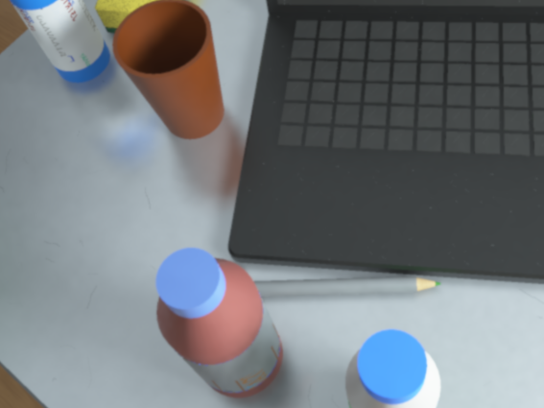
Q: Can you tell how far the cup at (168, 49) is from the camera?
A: approx. 50.3 cm
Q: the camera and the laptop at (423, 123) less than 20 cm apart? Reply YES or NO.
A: NO
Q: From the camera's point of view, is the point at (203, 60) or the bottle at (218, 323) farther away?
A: the point at (203, 60)
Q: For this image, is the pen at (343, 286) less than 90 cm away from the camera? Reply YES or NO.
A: YES
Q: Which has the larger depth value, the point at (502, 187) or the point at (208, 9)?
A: the point at (208, 9)
